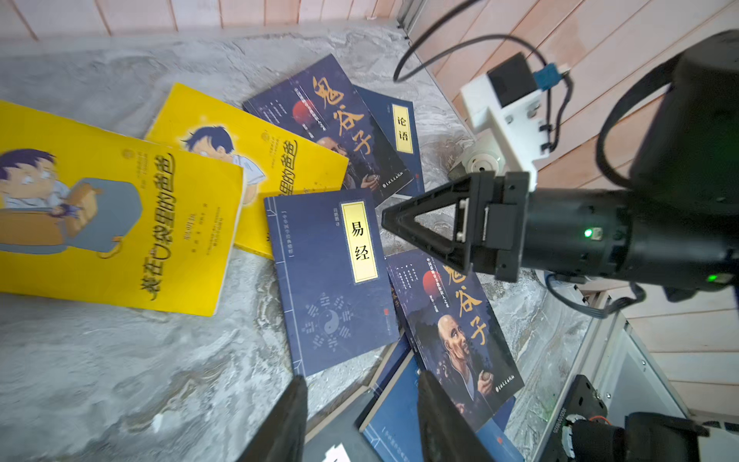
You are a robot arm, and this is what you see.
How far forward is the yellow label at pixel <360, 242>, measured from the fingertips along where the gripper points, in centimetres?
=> ~22.1 cm
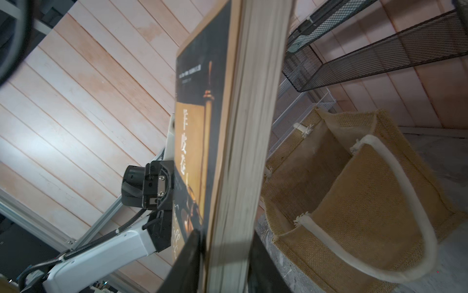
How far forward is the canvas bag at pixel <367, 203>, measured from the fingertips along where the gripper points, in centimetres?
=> ~13.1 cm
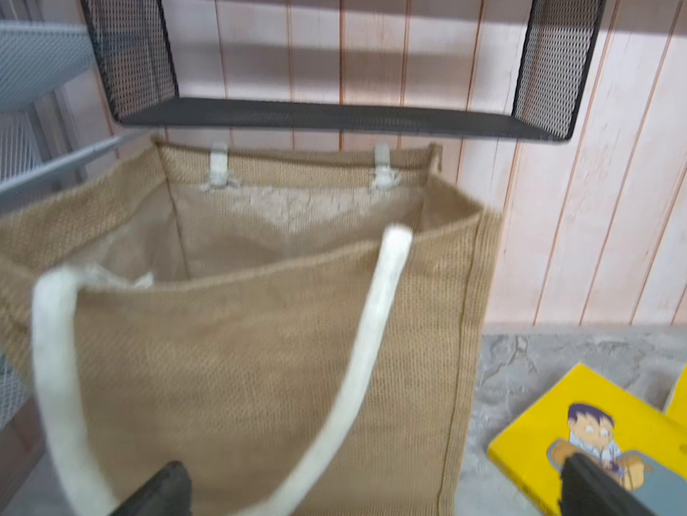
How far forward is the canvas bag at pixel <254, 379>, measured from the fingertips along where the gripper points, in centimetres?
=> ~8.3 cm
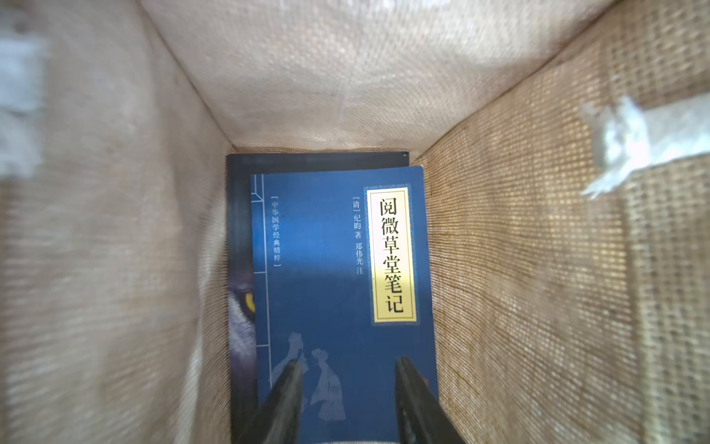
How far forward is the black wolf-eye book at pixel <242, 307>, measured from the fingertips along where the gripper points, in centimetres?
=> ~7.7 cm
